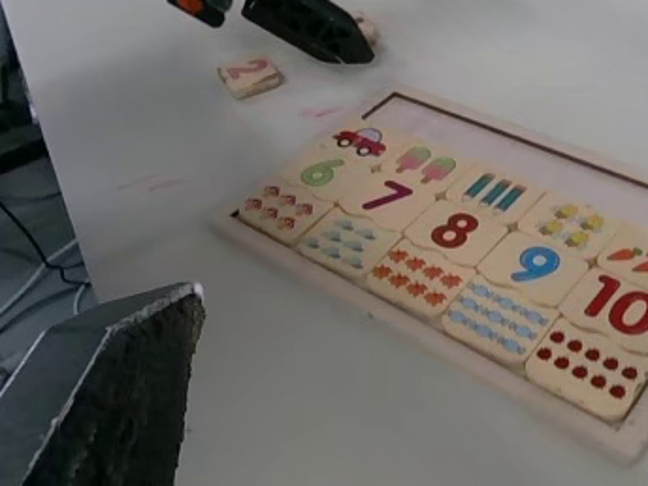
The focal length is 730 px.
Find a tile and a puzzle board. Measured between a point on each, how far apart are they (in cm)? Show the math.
Tile: pixel (573, 362), depth ≈ 24.2 cm
Puzzle board: pixel (552, 268), depth ≈ 27.3 cm
Difference in the image plane ≈ 3.1 cm
Depth difference = 27.3 - 24.2 = 3.1 cm
Total distance = √(difference in the image plane² + depth difference²) = √(3.1² + 3.1²) = 4.4 cm
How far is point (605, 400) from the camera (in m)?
0.23
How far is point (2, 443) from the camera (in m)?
0.06
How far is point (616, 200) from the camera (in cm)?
29.8
